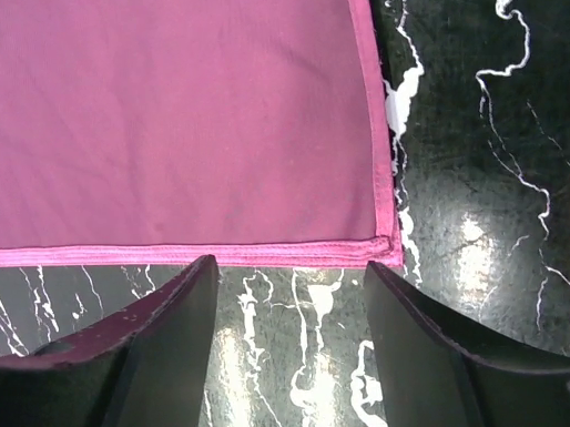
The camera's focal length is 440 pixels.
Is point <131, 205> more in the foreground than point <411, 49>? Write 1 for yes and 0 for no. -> 0
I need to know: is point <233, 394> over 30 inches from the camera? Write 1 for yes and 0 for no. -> 0
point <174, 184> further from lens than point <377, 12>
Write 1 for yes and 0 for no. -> 1
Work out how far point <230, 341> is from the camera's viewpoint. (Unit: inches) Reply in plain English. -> The depth is 10.8 inches.
